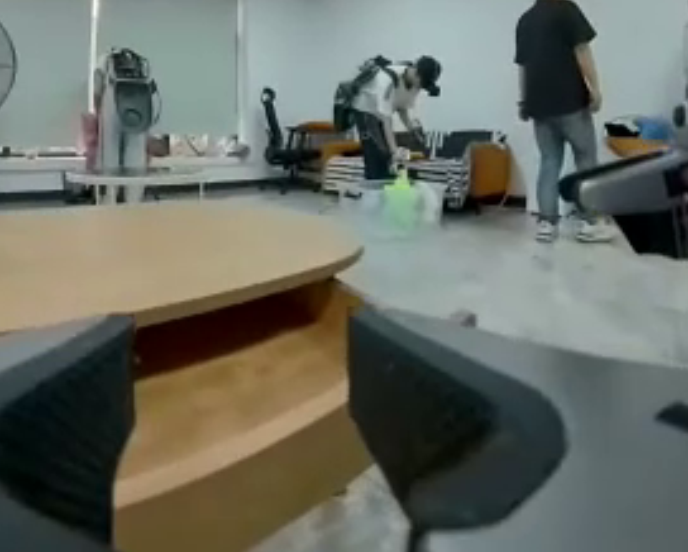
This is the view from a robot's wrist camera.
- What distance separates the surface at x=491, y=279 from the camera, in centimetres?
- 172.1 cm
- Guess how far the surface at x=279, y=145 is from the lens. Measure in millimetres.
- 3967 mm
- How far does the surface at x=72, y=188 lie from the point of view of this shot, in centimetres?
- 274.0 cm
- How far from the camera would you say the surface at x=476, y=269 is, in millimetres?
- 1840 mm
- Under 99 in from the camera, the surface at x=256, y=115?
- No
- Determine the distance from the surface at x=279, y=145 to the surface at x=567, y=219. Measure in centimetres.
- 282.3 cm
